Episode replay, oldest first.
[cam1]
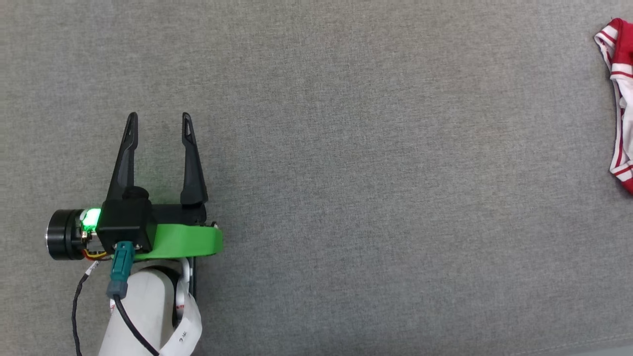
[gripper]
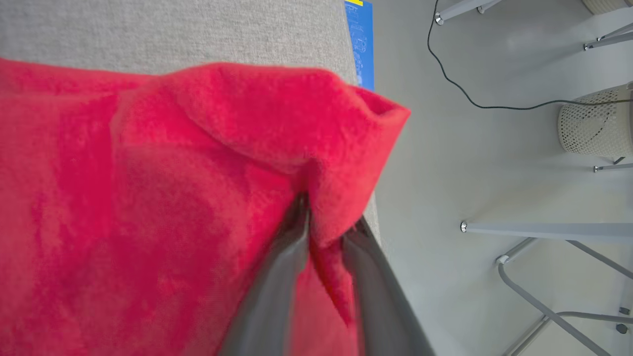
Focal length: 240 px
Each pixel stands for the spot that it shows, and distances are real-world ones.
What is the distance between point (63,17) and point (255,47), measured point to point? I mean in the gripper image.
about 10.1 centimetres
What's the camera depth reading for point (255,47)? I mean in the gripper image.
about 16.6 centimetres
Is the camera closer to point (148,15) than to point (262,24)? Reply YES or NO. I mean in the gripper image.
YES
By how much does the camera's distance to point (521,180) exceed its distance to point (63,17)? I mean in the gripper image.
about 97.1 centimetres
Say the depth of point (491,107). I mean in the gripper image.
about 102.3 centimetres
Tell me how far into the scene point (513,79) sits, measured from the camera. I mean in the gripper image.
about 108.4 centimetres
